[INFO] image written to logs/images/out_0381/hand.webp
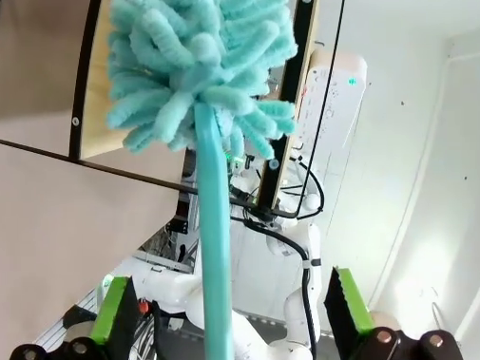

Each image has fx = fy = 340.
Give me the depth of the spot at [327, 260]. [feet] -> 13.2
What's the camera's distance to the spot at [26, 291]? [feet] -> 1.5
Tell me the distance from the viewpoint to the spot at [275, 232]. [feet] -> 3.7
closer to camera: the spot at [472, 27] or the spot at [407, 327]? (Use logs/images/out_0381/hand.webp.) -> spot at [472, 27]
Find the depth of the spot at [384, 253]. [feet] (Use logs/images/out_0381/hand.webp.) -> 12.4
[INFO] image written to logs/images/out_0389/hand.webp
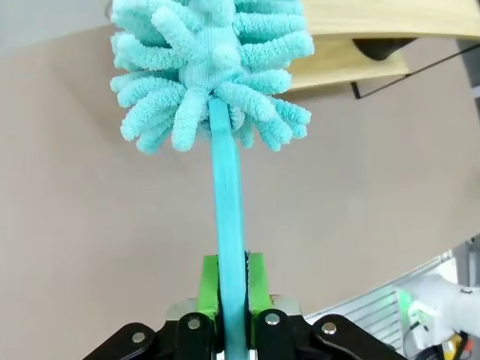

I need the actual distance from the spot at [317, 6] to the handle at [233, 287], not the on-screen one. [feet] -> 0.8
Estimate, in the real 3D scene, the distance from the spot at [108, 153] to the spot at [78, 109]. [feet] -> 0.3
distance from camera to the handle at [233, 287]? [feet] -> 0.4
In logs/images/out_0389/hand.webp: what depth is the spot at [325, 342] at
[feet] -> 0.3
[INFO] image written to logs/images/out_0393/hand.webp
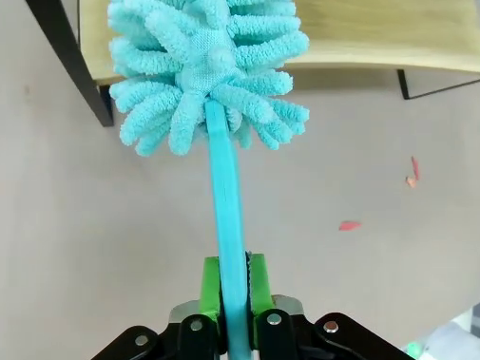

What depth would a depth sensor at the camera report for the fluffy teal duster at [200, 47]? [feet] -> 0.4
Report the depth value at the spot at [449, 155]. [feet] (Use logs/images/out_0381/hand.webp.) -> 9.3
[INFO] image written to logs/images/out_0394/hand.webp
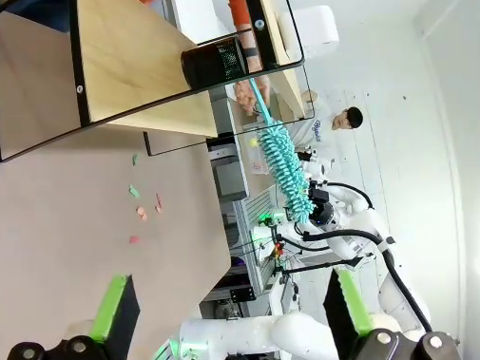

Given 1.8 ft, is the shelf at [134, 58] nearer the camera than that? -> Yes.
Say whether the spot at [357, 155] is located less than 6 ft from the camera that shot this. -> No.
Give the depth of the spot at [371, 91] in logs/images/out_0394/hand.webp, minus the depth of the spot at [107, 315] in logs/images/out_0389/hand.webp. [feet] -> 9.6
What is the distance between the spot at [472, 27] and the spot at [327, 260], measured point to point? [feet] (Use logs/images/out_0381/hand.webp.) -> 10.0
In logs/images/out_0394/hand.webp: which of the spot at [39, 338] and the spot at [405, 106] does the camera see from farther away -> spot at [405, 106]
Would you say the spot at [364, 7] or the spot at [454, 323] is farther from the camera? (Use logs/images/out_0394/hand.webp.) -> spot at [454, 323]
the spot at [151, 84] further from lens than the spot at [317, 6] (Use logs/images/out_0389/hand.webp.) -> No.
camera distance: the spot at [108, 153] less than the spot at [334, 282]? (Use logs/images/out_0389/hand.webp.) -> Yes.
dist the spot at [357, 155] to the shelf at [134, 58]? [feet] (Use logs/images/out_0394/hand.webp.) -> 11.4
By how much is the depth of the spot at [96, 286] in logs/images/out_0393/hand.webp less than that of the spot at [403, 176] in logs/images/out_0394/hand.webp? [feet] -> 10.2
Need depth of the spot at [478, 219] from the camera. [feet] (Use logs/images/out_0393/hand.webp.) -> 1.7
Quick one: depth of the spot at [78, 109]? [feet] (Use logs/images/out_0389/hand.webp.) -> 1.7
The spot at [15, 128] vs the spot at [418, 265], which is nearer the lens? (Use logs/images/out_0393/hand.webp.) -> spot at [15, 128]
